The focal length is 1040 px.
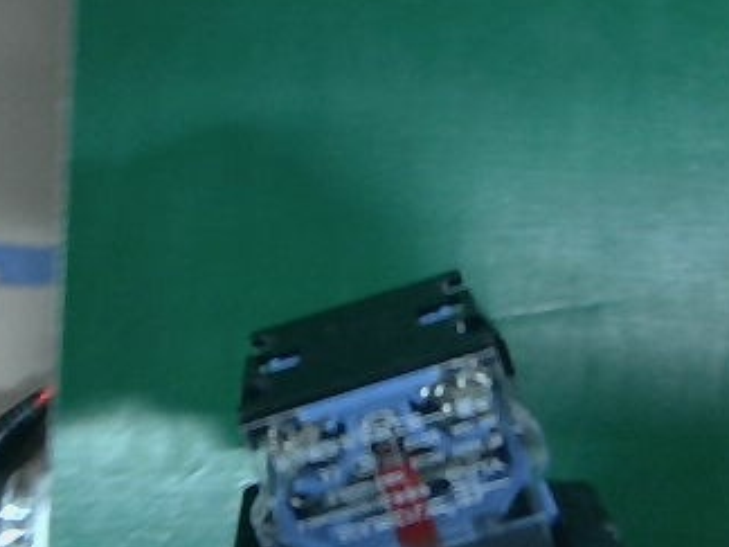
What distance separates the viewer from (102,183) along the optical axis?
6.95 inches

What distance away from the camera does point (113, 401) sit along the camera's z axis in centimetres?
18.4

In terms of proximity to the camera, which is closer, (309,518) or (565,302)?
(309,518)

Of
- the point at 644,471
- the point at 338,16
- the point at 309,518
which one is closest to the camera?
the point at 309,518

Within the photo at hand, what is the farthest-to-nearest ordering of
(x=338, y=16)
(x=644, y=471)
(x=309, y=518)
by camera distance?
(x=644, y=471) → (x=338, y=16) → (x=309, y=518)

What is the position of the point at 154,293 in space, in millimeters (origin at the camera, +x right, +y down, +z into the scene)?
(-37, 3, 181)

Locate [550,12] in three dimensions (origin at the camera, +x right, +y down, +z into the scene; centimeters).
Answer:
(3.3, -4.6, 18.1)

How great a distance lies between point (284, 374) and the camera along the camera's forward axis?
152 millimetres

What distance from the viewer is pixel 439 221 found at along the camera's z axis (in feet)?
0.607

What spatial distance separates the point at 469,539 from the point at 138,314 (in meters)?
0.073

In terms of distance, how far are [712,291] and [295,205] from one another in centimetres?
7.8

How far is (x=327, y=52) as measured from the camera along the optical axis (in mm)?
177

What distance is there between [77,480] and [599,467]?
9.4 centimetres

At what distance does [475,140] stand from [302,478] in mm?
72

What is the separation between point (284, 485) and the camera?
0.140 meters

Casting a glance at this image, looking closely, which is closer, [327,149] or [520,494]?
[520,494]

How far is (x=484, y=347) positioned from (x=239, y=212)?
0.055 m

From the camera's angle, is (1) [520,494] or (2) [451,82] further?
(2) [451,82]

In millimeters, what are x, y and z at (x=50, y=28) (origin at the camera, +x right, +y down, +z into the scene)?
(-74, -58, 240)

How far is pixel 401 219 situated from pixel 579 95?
38mm

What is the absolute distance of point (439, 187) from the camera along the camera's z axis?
184mm

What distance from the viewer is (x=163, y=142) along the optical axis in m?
0.177

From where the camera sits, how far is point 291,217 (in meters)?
0.182
